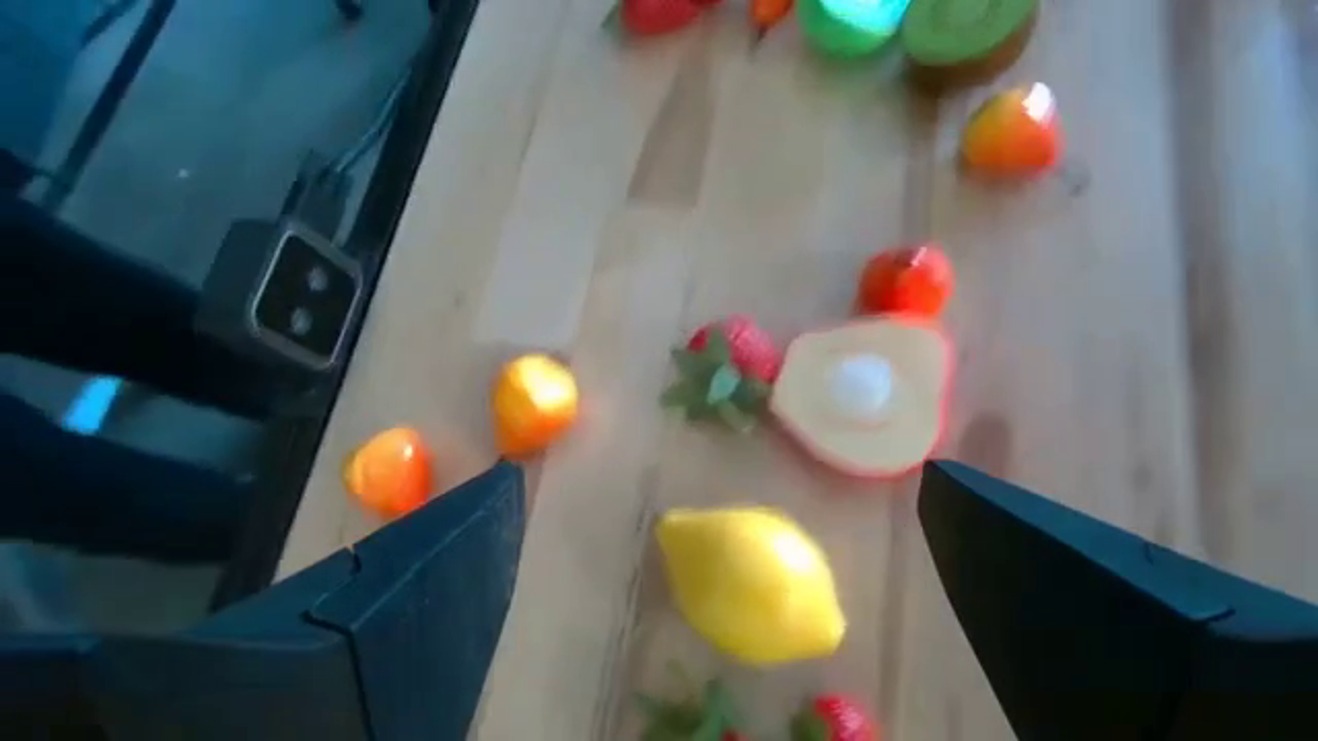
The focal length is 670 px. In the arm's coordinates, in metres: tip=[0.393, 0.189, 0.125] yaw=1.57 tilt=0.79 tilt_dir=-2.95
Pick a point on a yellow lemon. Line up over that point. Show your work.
Yellow lemon: pixel (752, 583)
Going straight down, the gripper lands at: (770, 560)
Gap right in the picture: about -0.006 m
Gap up in the picture: about -0.006 m
Picture right, in the arm's axes = (cos(yaw), sin(yaw)) = (cos(1.57), sin(1.57)) = (0.001, 1.000)
Picture up, in the arm's axes = (-sin(yaw), cos(yaw)) = (-1.000, 0.001)
Move = gap right * picture right + gap up * picture up = -0.006 * (0.001, 1.000) + (-0.006) * (-1.000, 0.001) = (0.006, -0.006) m
Goal = tip + move = (0.393, 0.189) + (0.006, -0.006) = (0.399, 0.183) m
Distance to move = sqrt(0.006^2 + (-0.006)^2) = 0.008 m
Lined up already (within 0.02 m)? 0.008 < 0.02, so yes
